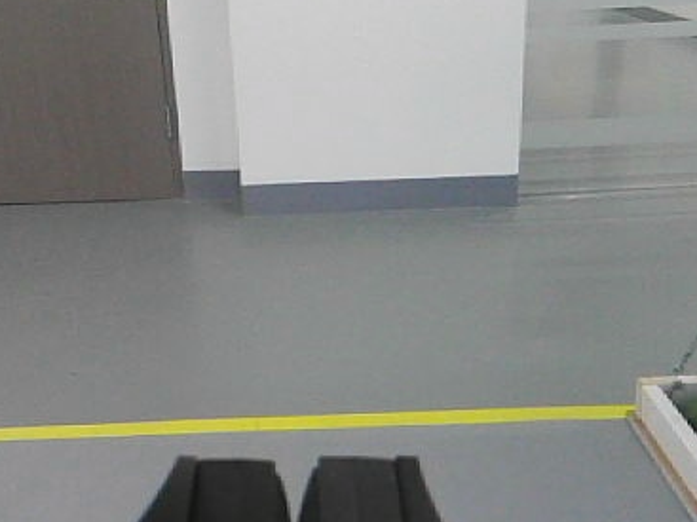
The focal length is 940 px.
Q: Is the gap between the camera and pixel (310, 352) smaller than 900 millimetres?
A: no
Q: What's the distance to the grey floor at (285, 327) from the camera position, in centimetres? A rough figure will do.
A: Roughly 237 centimetres.
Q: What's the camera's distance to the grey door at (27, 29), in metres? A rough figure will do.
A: 3.24 metres, roughly.
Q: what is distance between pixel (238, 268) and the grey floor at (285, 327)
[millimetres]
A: About 451 millimetres, straight-line.
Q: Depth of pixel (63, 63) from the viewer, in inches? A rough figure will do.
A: It's about 129 inches away.
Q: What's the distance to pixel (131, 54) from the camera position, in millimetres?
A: Close to 3280 millimetres.
